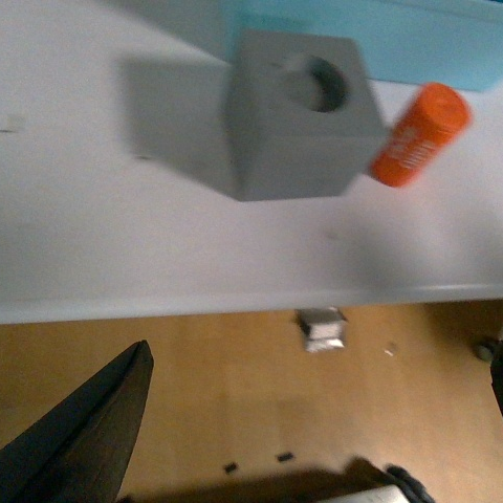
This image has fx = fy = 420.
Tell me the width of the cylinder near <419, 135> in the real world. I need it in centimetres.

4.0cm.

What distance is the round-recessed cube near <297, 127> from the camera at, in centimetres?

25.7cm.

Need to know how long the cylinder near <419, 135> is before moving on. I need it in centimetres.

8.7cm.

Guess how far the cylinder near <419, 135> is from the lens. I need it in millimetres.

308mm.

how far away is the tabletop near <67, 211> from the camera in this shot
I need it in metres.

0.281m.

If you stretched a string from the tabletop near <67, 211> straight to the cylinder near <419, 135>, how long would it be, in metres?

0.255m.

